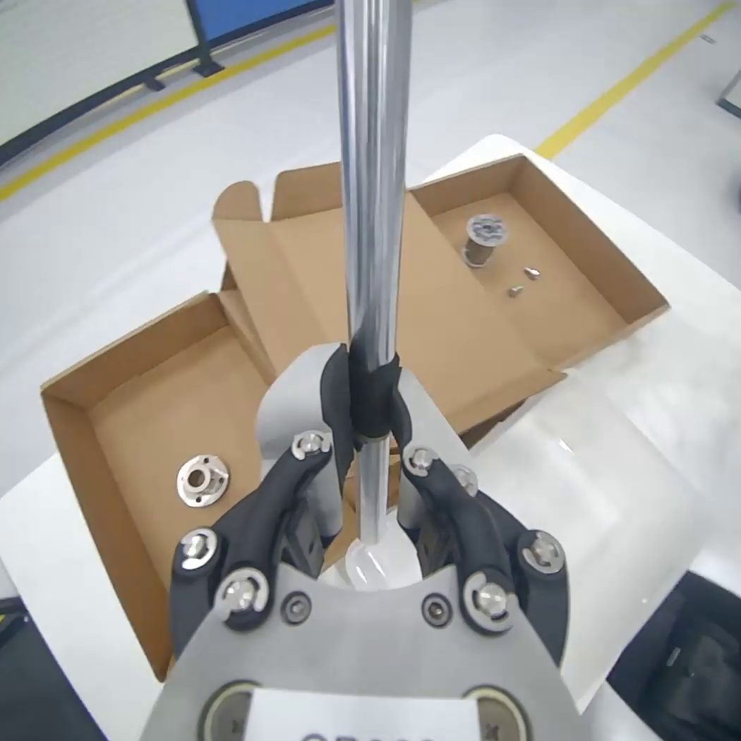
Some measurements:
> To hide the round flange, which half of the photo should you cover, the left or right?
A. left B. right
A.
> Which way must the camera pan, right or left, for the round flange to arrive at the middle of the frame?
A. left B. right
A.
